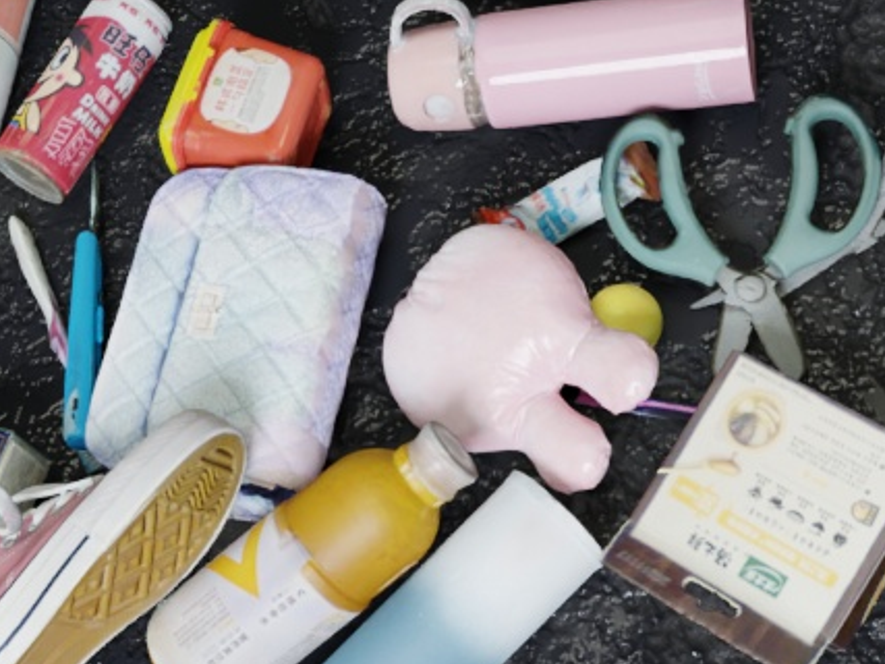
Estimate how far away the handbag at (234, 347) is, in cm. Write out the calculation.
Edges: (326, 170), (250, 486)
Actual span across the view: about 17.9 cm
Apparent span = sqrt((326 - 250)^2 + (486 - 170)^2) = 325 px
Focal length: about 1900 px
Distance = focal length * actual span / apparent span = 1900 * 17.9 / 325 = 104.6 cm
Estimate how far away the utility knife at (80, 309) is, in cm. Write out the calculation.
Edges: (91, 166), (80, 453)
Actual span across the view: about 16.8 cm
Apparent span = sqrt((91 - 80)^2 + (453 - 166)^2) = 287 px
Distance = focal length * actual span / apparent span = 1900 * 16.8 / 287 = 111.2 cm
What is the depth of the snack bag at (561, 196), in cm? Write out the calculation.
Edges: (481, 222), (652, 147)
Actual span across the view: about 10.3 cm
Apparent span = sqrt((652 - 481)^2 + (222 - 147)^2) = 187 px
Distance = focal length * actual span / apparent span = 1900 * 10.3 / 187 = 104.7 cm
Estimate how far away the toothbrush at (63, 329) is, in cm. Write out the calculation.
Edges: (19, 218), (85, 464)
Actual span across the view: about 15.1 cm
Apparent span = sqrt((85 - 19)^2 + (464 - 218)^2) = 255 px
Distance = focal length * actual span / apparent span = 1900 * 15.1 / 255 = 112.5 cm
